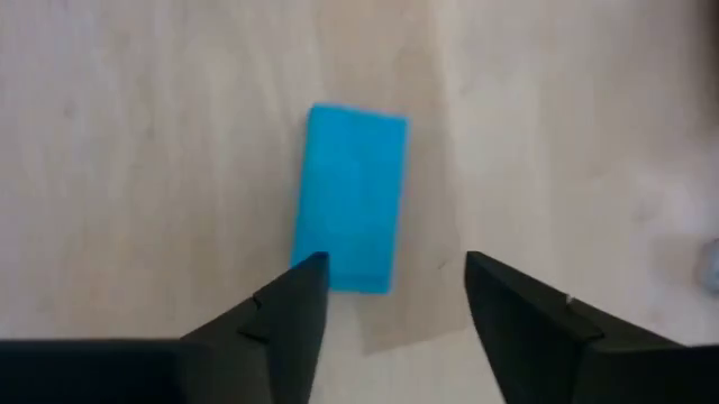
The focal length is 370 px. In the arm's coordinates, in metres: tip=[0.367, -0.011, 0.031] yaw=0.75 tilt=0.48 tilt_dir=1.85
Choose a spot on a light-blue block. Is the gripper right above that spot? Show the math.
Light-blue block: pixel (351, 196)
Spot straight below the gripper: (380, 260)
Offset right in the picture: about -0.011 m
Offset up in the picture: about 0.022 m
Picture right, in the arm's axes = (cos(yaw), sin(yaw)) = (cos(0.75), sin(0.75)) = (0.732, 0.682)
Picture up, in the arm's axes = (-sin(yaw), cos(yaw)) = (-0.682, 0.732)
Move = offset right * picture right + offset up * picture up = -0.011 * (0.732, 0.682) + 0.022 * (-0.682, 0.732) = (-0.023, 0.009) m
Target = tip + move = (0.367, -0.011) + (-0.023, 0.009) = (0.344, -0.002) m
Distance to move = sqrt((-0.023)^2 + 0.009^2) = 0.025 m
Lined up (within 0.02 m)? 0.025 >= 0.02, so no
